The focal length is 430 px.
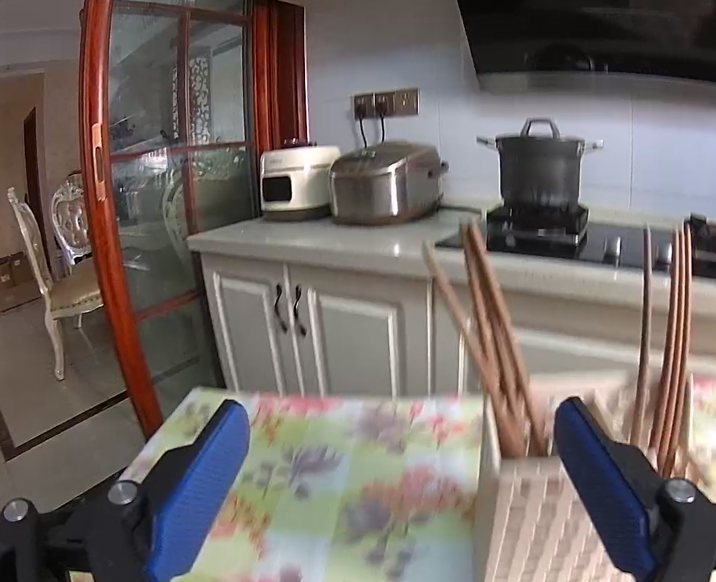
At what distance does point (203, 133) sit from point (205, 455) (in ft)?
4.95

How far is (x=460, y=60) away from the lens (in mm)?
1170

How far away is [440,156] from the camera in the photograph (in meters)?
1.18

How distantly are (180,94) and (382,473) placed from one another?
4.489 feet

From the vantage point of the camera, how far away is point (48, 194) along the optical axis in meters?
3.63

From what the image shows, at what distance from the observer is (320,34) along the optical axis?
4.683ft

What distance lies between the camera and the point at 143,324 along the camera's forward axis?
1299 mm

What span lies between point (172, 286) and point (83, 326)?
6.837 ft

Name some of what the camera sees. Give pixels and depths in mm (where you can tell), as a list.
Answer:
- red-framed glass sliding door (162, 183)
- holder (536, 529): 188 mm

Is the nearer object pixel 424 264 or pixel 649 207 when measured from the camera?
pixel 424 264

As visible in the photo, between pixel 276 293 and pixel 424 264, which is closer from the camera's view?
pixel 424 264

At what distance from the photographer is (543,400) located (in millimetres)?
245

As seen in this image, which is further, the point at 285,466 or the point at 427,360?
the point at 427,360

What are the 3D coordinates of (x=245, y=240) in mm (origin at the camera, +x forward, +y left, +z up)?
(1097, 299, 132)

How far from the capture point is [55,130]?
3496 mm

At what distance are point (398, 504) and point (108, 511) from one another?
321 millimetres

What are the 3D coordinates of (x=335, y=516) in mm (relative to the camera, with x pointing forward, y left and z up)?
(332, 23, -193)

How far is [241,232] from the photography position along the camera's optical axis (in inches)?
47.85
